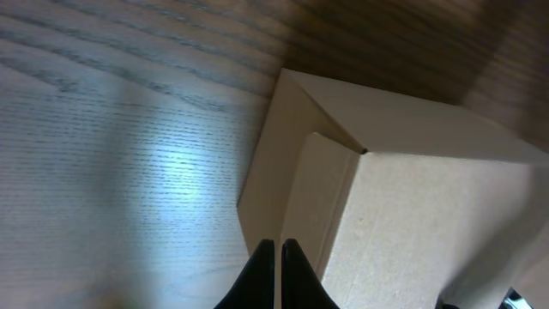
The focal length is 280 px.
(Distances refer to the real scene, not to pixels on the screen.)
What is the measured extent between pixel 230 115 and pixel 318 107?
7.5 centimetres

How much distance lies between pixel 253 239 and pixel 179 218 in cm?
7.3

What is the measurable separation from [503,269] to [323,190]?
18.0cm

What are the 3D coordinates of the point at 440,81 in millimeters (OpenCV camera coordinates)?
(141, -64, 238)

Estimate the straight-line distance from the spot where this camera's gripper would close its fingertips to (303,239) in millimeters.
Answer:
49

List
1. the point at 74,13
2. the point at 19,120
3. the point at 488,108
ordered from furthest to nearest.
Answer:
the point at 488,108, the point at 19,120, the point at 74,13

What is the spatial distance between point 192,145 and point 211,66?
0.193 ft

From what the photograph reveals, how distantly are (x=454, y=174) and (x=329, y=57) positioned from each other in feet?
0.350

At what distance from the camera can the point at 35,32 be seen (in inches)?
5.23

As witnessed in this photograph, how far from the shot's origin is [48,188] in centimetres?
18.2

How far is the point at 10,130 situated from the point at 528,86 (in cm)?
42.9

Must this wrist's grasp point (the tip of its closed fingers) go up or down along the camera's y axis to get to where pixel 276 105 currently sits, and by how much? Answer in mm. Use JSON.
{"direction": "up", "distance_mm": 67}

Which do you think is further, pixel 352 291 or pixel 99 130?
pixel 99 130

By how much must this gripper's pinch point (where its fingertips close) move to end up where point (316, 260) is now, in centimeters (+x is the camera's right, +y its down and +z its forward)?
(1.9, 1.5, 3.4)

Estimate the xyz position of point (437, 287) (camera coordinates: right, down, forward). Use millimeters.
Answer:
(102, 84, 175)

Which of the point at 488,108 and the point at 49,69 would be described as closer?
the point at 49,69

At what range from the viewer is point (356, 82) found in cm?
21.0

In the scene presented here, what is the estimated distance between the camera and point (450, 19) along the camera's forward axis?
20.3cm

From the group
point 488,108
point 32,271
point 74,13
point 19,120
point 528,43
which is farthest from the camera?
point 488,108

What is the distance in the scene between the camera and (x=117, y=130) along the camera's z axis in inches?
6.86

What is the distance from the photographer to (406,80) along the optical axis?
0.224 meters

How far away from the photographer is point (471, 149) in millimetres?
152

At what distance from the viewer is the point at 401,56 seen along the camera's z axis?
20.9cm

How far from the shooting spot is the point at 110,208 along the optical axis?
0.208m

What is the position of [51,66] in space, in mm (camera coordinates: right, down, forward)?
(-117, -46, 143)

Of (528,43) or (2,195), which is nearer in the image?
(2,195)

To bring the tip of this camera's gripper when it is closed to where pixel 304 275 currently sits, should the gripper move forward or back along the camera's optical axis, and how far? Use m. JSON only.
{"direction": "back", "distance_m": 0.027}
